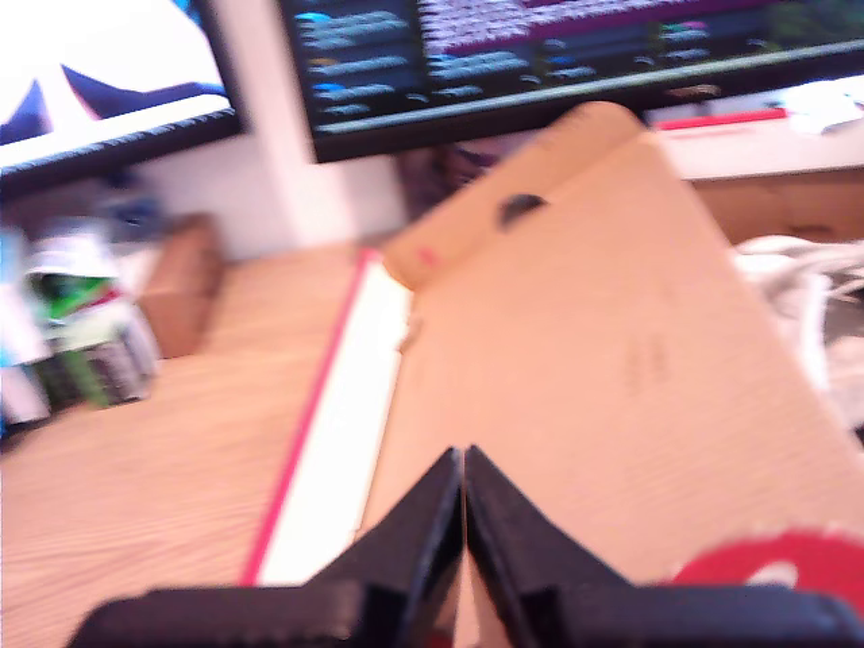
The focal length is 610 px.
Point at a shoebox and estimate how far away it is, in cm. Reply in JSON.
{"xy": [181, 290], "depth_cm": 45.4}
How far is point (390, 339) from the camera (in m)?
0.397
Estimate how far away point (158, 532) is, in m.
0.321
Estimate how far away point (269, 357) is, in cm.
45.3
